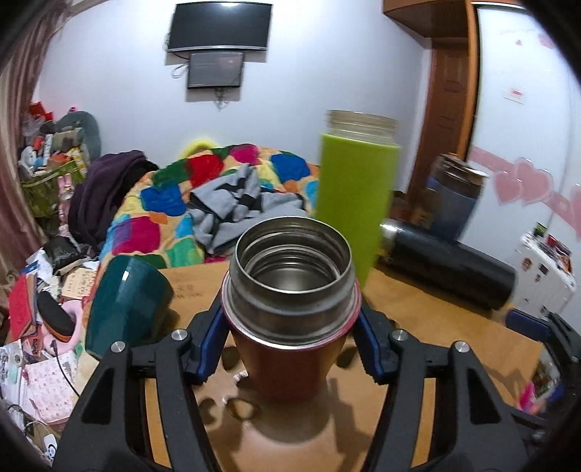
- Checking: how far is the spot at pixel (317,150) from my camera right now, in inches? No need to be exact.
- 75in
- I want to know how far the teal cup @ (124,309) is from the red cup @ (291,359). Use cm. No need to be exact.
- 14cm
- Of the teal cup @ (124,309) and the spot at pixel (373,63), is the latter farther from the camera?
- yes
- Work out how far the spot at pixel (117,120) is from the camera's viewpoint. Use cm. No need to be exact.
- 115cm
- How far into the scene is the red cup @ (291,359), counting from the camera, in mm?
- 75mm
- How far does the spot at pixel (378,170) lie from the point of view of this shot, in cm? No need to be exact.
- 14cm
